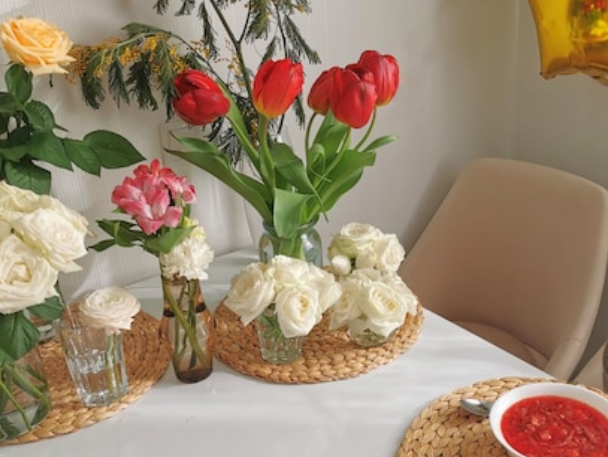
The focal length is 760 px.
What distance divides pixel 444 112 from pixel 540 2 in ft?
1.17

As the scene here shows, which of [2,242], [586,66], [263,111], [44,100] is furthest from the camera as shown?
[586,66]

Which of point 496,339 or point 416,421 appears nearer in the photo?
point 416,421

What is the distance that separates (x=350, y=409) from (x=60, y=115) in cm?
71

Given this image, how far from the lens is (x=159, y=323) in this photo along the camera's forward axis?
129 cm

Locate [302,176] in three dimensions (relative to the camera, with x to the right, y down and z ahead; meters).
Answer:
(0.00, -0.08, 1.16)

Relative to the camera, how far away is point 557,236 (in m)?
1.60

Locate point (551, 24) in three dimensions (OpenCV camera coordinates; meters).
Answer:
(0.52, -0.43, 1.58)

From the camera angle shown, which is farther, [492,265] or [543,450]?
[492,265]

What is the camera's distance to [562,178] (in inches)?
63.5

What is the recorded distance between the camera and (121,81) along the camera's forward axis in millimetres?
1299

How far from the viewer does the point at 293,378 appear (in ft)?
3.68

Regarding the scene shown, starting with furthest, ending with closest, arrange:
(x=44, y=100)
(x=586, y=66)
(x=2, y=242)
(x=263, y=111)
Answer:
(x=586, y=66) → (x=44, y=100) → (x=263, y=111) → (x=2, y=242)

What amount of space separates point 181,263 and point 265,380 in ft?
0.73

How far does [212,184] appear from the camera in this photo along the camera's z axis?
60.3 inches

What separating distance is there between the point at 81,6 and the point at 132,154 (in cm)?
30

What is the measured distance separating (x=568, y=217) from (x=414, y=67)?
49 centimetres

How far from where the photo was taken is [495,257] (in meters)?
1.74

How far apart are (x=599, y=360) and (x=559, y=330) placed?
0.15 meters

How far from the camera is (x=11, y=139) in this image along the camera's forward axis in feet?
3.71

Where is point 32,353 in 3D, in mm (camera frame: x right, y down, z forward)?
(-365, 169, 1047)

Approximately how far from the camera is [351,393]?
1096 millimetres

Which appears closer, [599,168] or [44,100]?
[44,100]
